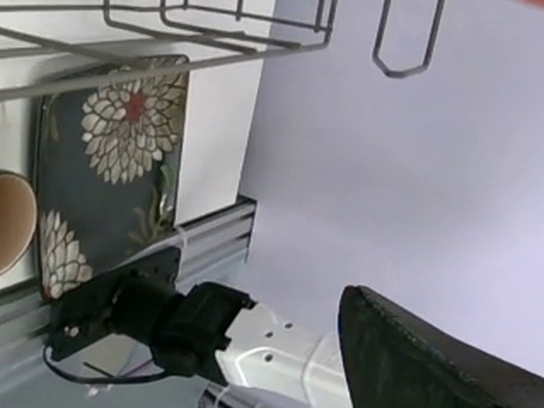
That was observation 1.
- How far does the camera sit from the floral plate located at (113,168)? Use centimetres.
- 59cm
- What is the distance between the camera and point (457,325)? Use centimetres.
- 83cm
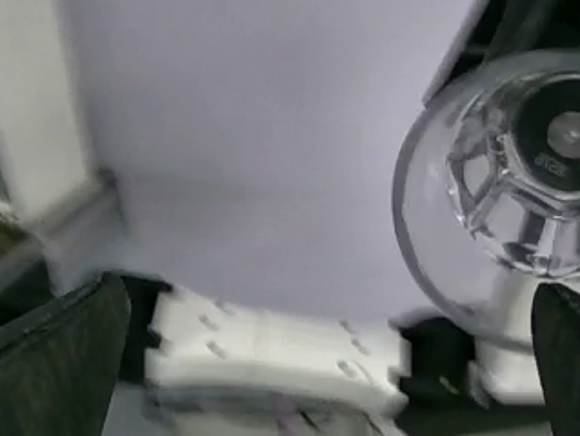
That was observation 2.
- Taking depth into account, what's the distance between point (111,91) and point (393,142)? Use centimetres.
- 32cm
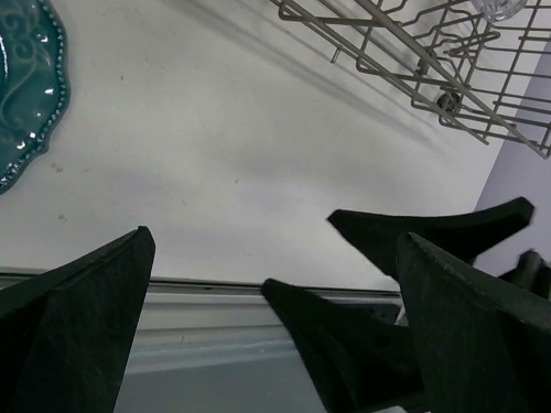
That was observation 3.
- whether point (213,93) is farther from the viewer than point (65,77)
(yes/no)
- yes
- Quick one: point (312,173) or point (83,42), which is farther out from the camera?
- point (312,173)
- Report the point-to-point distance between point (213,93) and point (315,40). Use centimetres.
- 13cm
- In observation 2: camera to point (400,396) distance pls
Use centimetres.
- 54cm
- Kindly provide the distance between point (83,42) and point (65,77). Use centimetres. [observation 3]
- 4cm
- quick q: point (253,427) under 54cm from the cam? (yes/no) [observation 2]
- no
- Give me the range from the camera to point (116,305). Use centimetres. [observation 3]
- 12cm
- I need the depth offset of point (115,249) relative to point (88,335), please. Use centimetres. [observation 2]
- 69cm
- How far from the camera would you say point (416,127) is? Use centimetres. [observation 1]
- 80cm
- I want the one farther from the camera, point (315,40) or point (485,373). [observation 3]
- point (315,40)
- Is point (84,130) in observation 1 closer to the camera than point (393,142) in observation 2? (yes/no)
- yes
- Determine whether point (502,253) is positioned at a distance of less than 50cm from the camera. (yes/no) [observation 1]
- no
